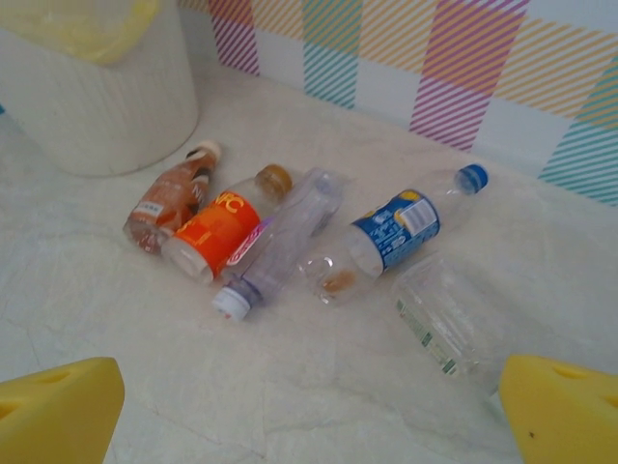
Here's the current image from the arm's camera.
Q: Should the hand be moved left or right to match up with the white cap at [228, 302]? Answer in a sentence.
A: To center on the white cap at [228, 302], the arm must translate left.
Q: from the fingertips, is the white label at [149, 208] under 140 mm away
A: No.
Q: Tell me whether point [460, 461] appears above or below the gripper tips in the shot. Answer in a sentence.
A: In the shot, point [460, 461] is below the gripper tips.
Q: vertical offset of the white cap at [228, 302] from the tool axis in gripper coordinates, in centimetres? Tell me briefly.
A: Move the gripper 12.7 cm down.
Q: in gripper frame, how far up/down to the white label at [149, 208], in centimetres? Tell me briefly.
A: The gripper should go 6.9 cm down.
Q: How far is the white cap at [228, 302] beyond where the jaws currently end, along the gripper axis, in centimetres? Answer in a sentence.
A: The remaining forward travel before the fingers are even with the white cap at [228, 302] is 20.2 cm.
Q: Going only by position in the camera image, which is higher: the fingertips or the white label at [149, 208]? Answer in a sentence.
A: The white label at [149, 208] is higher in the camera image.
